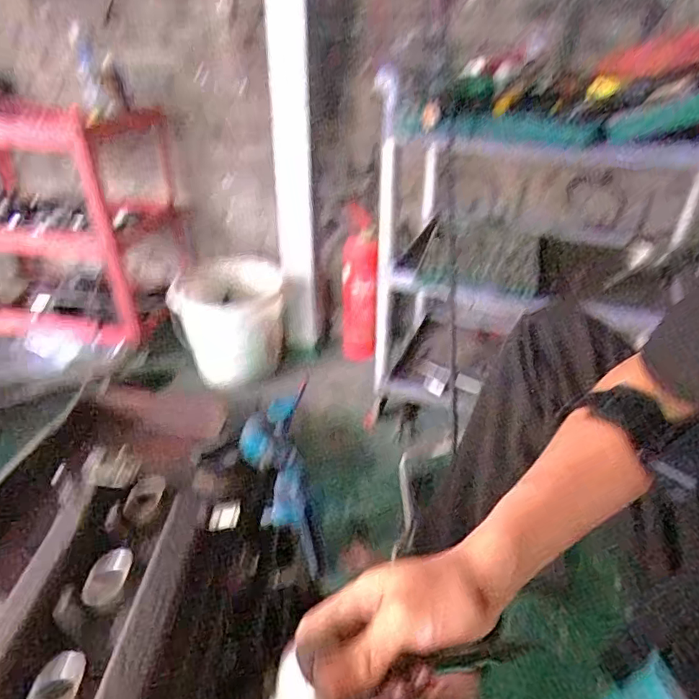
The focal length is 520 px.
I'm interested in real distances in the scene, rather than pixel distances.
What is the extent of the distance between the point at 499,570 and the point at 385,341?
1159mm

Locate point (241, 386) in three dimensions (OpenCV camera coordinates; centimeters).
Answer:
(-36.6, 12.6, 177.5)

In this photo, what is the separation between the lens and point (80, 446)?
1488 mm

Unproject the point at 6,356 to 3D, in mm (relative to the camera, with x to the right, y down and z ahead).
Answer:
(-1283, 26, 1959)

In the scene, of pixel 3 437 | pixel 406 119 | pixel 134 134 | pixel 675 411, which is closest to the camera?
pixel 675 411

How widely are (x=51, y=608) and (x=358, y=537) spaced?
859mm

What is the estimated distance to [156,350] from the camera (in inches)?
72.61

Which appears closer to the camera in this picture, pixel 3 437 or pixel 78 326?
pixel 3 437

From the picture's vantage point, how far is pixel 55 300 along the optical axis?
6.605 ft

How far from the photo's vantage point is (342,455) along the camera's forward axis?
142.9 centimetres

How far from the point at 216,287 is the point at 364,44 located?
3.118ft

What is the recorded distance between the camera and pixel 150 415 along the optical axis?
5.427ft

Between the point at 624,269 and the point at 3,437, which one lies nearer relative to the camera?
the point at 624,269

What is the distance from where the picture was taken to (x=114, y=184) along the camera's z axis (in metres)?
2.430

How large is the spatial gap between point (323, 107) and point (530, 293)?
1.092 metres

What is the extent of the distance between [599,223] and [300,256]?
0.973m

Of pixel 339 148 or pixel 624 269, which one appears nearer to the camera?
pixel 624 269

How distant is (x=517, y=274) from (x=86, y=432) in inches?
49.94

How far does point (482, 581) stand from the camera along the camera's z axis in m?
0.304

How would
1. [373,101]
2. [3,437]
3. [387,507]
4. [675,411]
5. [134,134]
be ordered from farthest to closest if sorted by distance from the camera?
1. [134,134]
2. [373,101]
3. [3,437]
4. [387,507]
5. [675,411]

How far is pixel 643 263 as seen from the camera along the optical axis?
124.8 cm

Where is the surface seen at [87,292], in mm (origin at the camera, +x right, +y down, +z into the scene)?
(-1043, -225, 2082)

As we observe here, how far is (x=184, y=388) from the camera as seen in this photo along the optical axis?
170.9 centimetres
